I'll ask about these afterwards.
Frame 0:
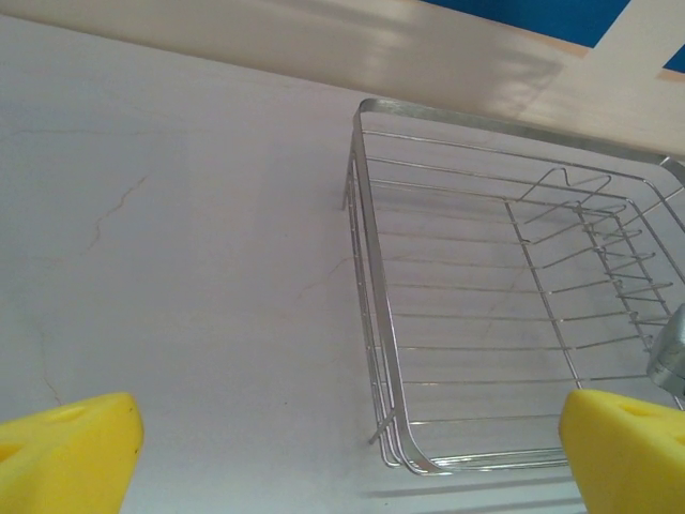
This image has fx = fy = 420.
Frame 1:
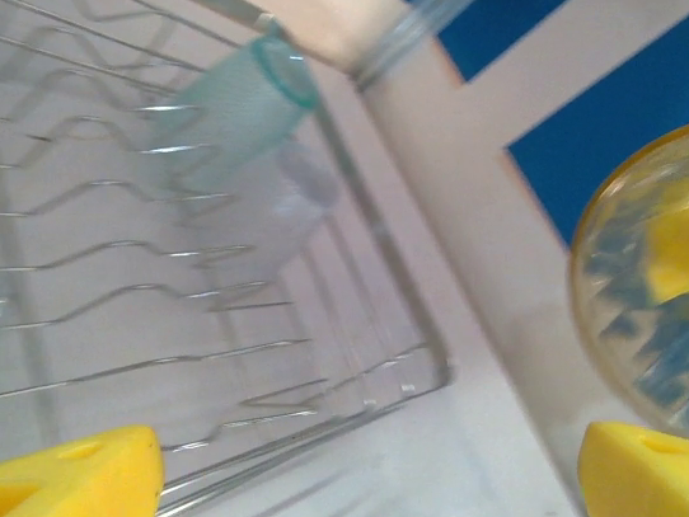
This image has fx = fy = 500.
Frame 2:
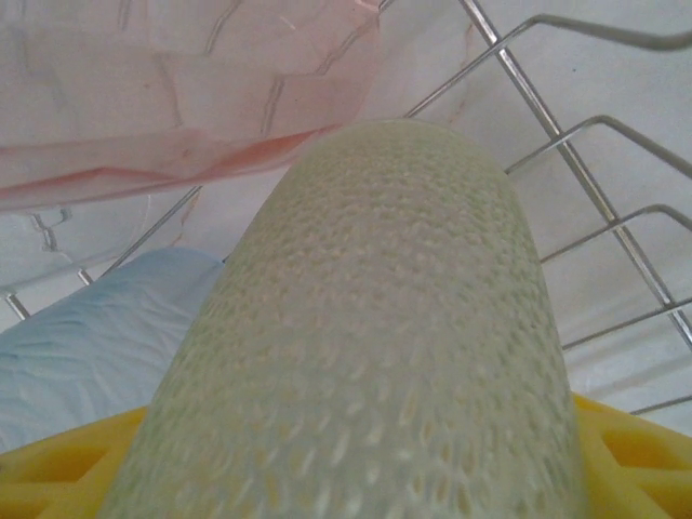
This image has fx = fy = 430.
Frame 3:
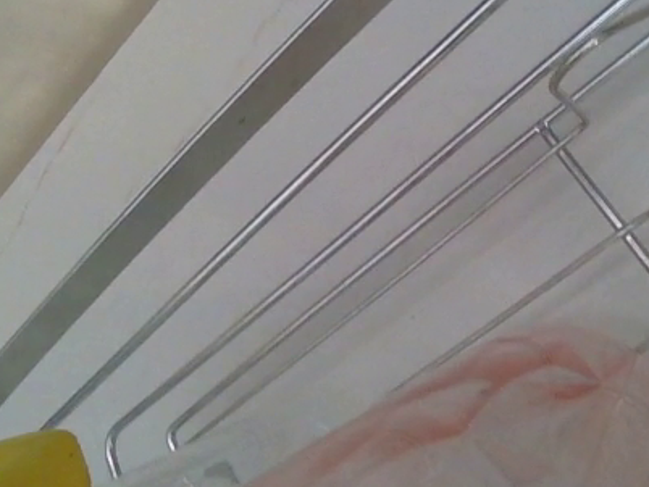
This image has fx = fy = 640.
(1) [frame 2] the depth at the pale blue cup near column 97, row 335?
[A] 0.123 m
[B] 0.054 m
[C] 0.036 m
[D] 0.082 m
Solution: A
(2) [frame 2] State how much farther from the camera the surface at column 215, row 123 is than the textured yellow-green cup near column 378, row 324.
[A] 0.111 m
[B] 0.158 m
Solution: A
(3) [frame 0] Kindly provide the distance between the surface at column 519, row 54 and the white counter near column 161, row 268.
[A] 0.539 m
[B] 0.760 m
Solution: A
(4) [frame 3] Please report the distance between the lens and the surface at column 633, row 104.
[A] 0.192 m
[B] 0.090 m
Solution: A
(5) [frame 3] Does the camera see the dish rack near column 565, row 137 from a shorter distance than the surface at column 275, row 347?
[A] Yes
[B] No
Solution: A
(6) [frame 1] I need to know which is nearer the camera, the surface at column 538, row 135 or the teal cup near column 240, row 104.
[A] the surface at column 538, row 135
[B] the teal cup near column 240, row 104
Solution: B
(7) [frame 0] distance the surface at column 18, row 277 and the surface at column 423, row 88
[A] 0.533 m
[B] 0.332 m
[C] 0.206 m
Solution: A
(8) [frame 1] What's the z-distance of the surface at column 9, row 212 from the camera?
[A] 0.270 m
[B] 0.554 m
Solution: A
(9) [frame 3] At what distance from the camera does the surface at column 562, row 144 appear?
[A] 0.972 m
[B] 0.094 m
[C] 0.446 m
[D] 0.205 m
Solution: D
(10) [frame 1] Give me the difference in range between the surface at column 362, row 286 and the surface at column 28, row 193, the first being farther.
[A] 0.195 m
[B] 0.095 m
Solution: A
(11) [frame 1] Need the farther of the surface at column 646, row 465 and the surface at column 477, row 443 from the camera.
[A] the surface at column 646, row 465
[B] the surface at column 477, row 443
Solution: B
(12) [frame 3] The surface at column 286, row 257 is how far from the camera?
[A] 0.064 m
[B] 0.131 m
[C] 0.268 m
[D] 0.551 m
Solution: C
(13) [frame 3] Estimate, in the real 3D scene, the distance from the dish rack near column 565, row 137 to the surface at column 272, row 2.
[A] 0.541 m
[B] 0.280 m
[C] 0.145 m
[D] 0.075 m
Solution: C
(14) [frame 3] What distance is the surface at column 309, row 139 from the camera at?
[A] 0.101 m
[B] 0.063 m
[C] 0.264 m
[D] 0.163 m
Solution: C
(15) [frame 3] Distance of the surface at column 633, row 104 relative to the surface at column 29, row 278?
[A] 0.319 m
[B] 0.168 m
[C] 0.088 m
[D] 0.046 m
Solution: A
